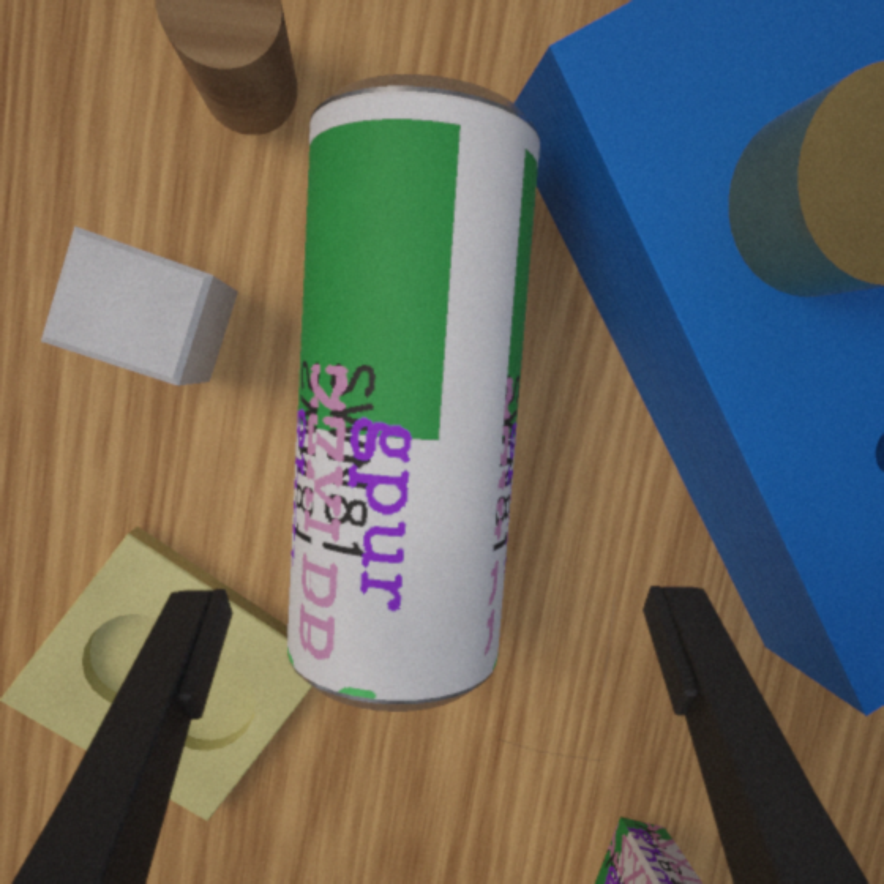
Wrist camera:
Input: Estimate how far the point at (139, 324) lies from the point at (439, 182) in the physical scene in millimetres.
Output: 71
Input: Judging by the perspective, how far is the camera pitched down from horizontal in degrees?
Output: 79
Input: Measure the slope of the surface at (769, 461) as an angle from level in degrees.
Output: 0
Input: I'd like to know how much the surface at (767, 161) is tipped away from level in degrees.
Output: 90
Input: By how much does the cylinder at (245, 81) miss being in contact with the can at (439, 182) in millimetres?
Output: 12
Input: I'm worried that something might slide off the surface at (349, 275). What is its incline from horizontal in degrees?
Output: 37
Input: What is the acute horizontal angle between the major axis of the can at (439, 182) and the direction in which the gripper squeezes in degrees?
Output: 86
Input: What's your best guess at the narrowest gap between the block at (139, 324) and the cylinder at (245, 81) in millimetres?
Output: 39
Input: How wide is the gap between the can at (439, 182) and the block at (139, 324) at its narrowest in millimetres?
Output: 19
